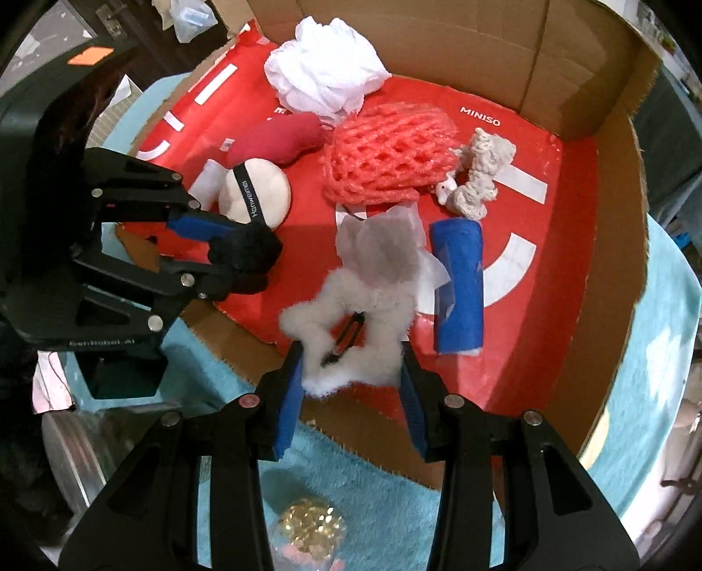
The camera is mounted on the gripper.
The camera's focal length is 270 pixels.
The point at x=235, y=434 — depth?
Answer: 60 millimetres.
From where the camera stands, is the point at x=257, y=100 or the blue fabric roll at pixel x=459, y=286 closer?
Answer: The blue fabric roll at pixel x=459, y=286.
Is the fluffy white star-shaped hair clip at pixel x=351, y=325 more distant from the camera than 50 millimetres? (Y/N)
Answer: Y.
